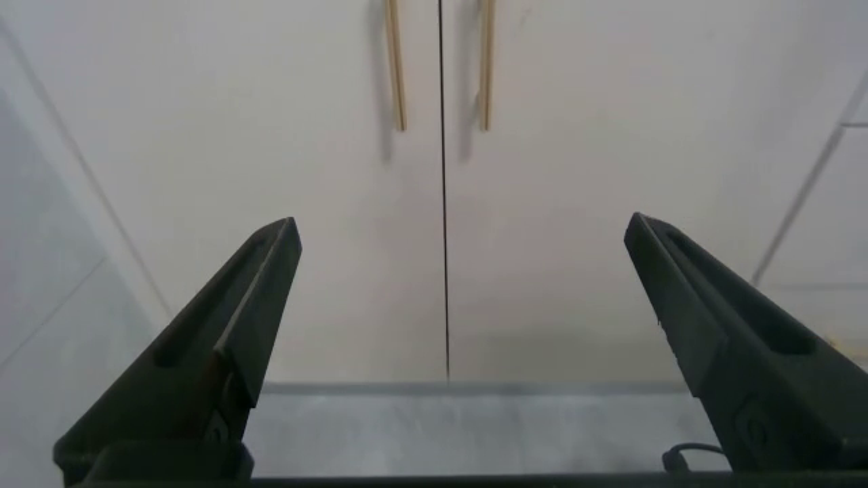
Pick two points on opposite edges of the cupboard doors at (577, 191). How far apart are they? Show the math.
Physical span ≈ 37.5 cm
Edge pixels: (446, 191), (795, 191)
Apparent span = 795 - 446 = 349 px
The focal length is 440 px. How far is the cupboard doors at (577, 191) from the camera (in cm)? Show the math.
Distance = focal length * physical span / apparent span = 440 * 37.5 / 349 = 47.3 cm
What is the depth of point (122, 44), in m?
0.39
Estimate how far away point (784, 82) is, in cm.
39.3
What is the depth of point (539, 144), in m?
0.44
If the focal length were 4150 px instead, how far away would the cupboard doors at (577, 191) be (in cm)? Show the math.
Distance = focal length * physical span / apparent span = 4150 * 37.5 / 349 = 445.9 cm
